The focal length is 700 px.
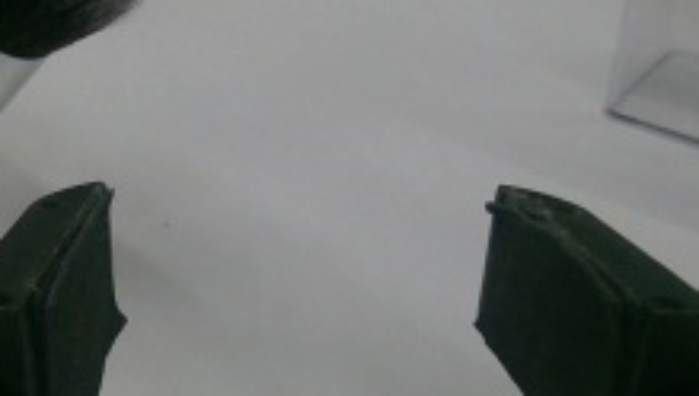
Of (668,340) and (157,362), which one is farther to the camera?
(157,362)

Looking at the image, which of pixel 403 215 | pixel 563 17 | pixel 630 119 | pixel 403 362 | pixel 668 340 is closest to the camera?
pixel 668 340

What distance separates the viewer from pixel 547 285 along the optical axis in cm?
9.2

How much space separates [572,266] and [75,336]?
60 millimetres

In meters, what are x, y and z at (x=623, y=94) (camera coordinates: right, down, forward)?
(0.099, -0.038, 0.273)

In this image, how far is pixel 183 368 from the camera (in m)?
0.203

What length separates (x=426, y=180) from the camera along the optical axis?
263 millimetres

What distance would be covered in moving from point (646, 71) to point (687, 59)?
15mm

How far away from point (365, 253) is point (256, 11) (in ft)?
0.639

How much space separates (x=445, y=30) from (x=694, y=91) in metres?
0.124

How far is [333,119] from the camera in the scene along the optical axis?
296mm

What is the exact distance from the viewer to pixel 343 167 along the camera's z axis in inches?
10.68

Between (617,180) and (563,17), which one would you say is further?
(563,17)

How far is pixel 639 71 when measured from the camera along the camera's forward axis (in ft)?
0.866

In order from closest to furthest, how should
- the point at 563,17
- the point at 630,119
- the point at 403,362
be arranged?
the point at 403,362 → the point at 630,119 → the point at 563,17

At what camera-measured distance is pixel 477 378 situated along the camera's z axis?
19.7 cm

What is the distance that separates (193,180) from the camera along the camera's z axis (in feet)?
0.891

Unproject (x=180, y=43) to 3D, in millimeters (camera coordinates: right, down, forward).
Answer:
(-89, -82, 359)

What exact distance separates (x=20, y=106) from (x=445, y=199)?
0.211 meters

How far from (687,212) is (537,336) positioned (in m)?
0.170

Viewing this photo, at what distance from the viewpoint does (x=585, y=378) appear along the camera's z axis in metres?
0.085

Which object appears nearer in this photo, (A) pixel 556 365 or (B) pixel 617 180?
(A) pixel 556 365

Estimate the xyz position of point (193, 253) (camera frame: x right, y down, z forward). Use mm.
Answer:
(-55, 20, 239)
